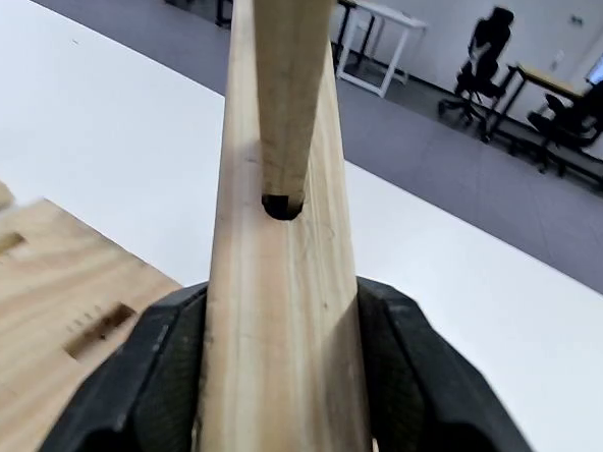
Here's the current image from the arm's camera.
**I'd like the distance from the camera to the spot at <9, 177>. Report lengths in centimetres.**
25.2 cm, roughly.

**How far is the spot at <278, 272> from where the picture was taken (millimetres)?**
It's 85 mm away.

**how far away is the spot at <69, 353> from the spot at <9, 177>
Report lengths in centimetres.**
approx 19.3 cm

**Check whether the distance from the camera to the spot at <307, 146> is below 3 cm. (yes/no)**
No.

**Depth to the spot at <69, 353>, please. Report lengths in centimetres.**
Roughly 14.9 cm from the viewpoint.

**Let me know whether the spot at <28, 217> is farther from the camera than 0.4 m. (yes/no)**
No.

